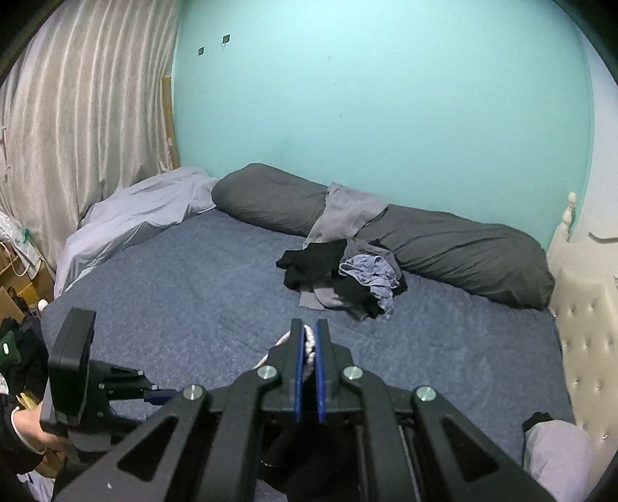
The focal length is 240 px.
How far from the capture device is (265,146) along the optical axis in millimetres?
1253

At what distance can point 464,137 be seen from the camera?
75.9 cm

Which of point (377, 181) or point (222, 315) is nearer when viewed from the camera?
point (222, 315)

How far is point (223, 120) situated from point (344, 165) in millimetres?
870

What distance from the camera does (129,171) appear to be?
52.97 inches

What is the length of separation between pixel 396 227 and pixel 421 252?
15.5 centimetres

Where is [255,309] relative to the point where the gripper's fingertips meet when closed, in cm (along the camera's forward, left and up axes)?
(58.8, 16.6, -9.7)

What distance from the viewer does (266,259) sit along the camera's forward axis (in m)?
0.928

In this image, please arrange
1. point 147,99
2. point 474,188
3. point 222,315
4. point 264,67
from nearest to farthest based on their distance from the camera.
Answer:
point 222,315 → point 474,188 → point 264,67 → point 147,99

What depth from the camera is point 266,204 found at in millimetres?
1073

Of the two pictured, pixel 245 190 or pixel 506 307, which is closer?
pixel 506 307

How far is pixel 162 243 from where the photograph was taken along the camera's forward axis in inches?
37.75

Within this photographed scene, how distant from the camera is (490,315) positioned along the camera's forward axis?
0.695 meters

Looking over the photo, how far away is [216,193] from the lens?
114.4 cm

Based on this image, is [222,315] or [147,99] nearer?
[222,315]

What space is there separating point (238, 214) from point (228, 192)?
13.6cm

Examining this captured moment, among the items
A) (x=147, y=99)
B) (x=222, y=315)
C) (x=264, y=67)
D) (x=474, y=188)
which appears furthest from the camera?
(x=147, y=99)

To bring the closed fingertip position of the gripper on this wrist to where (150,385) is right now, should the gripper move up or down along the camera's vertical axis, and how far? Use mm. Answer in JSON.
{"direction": "down", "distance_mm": 93}

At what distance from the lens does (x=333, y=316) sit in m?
0.719

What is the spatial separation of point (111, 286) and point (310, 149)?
1132 mm

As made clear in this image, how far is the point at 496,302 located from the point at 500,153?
2.107 ft

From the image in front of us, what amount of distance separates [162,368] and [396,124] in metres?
1.260

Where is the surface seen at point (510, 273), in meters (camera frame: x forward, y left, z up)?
(0.668, -0.766, -0.029)

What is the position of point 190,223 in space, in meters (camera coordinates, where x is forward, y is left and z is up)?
(1.119, 0.619, 0.220)

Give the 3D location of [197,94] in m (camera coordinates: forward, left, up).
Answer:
(1.239, 0.802, 1.225)

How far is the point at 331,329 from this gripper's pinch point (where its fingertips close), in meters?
0.570

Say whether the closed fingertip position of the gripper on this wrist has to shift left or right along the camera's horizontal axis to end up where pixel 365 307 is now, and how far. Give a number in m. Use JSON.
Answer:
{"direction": "right", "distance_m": 0.175}
